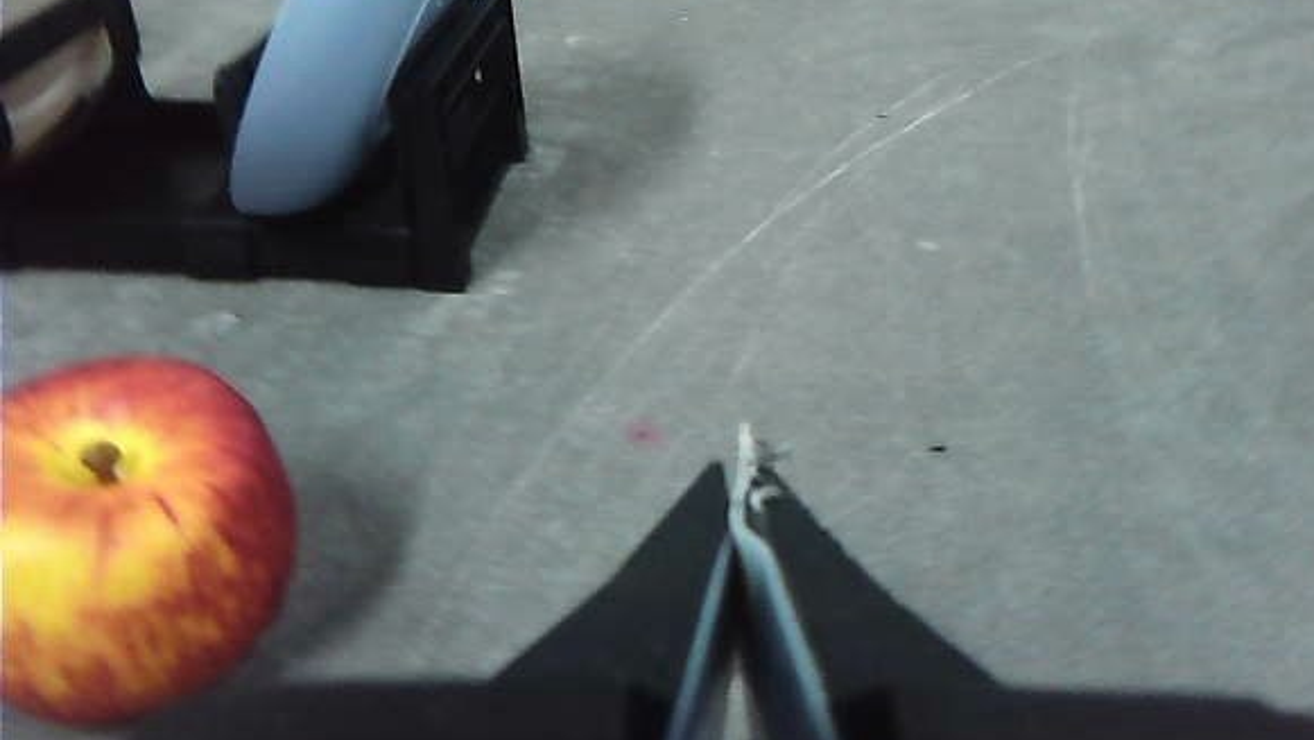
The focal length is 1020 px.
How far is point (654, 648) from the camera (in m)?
0.084
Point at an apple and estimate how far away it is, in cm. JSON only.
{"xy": [123, 535], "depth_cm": 19.6}
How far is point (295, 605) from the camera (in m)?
0.255
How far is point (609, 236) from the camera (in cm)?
40.4
